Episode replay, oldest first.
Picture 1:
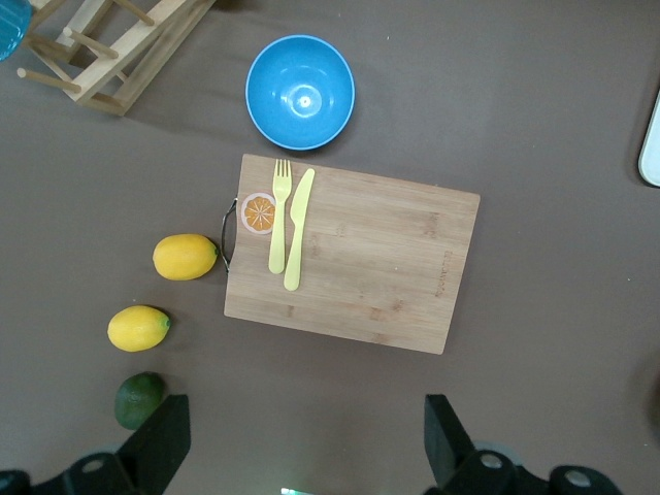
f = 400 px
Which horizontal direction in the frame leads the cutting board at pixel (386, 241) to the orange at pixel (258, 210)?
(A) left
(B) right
A
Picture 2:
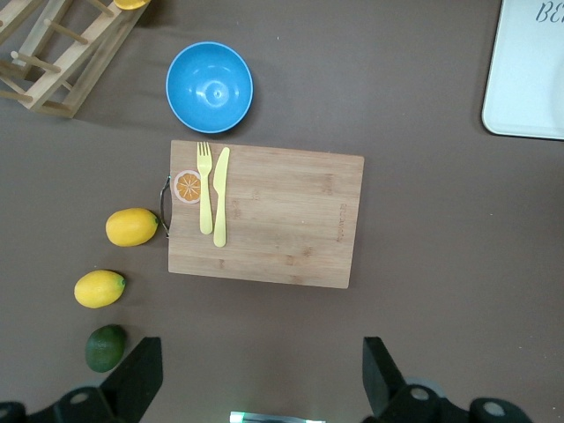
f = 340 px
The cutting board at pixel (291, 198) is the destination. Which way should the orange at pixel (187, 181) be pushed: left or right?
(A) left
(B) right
B
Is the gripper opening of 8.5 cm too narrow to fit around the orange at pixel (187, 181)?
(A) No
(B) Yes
A
